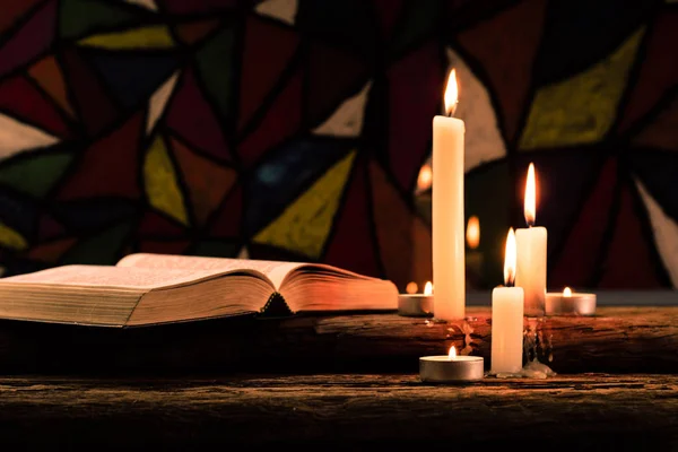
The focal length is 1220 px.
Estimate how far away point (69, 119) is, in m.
1.14
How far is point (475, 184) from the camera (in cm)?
109.4
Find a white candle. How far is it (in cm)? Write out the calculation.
Location: (448, 210)
Edge pixels: (448, 319), (450, 72)
Size in the image = √((450 − 448)² + (319 − 72)²) = 247 px
Actual size ≈ 15.4 cm
Distance from the camera = focal length × actual size ÷ size in the image = 1220 × 15.4 ÷ 247 = 76.1 cm
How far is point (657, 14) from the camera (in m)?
1.08
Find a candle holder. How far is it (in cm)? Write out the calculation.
Location: (451, 368)
Edge pixels: (419, 368), (484, 368)
Size in the image = 484 − 419 = 65 px
Actual size ≈ 3.7 cm
Distance from the camera = focal length × actual size ÷ size in the image = 1220 × 3.7 ÷ 65 = 69.4 cm
